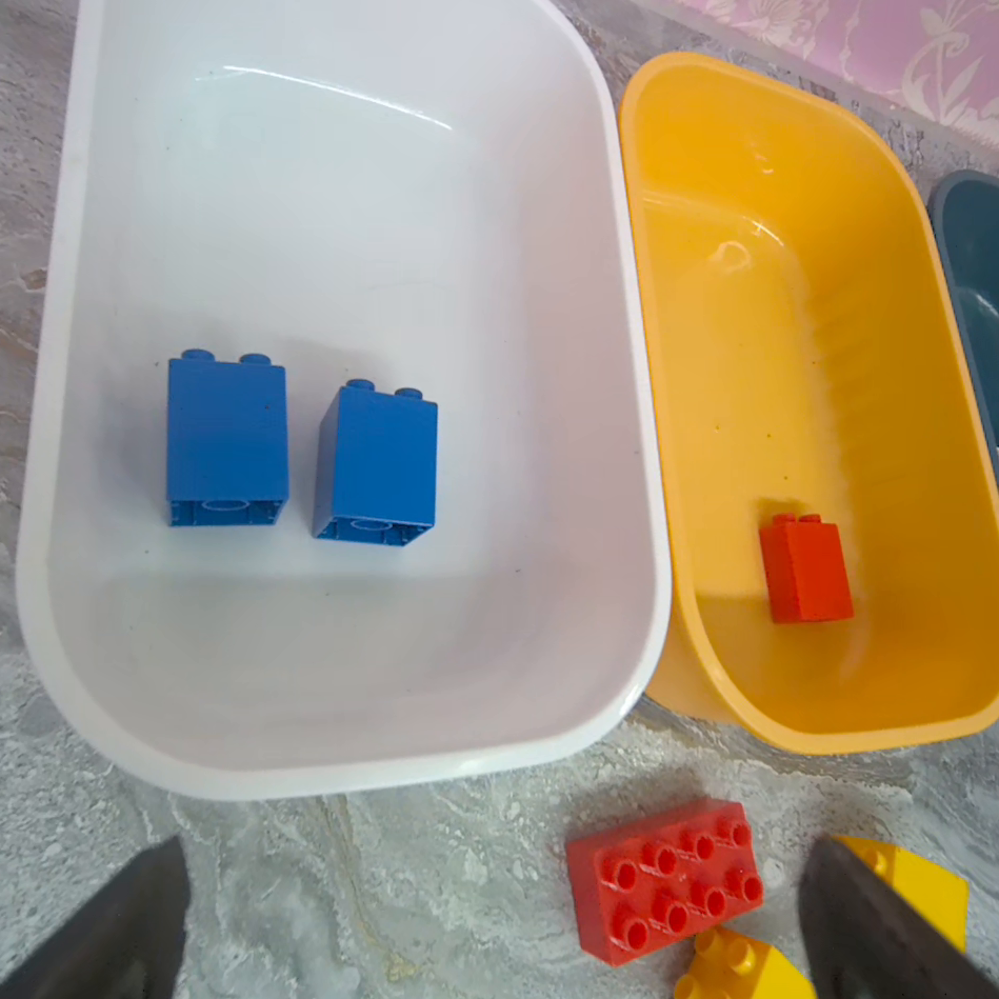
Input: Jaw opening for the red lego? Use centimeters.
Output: 3.6
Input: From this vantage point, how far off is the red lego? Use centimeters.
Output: 29.6
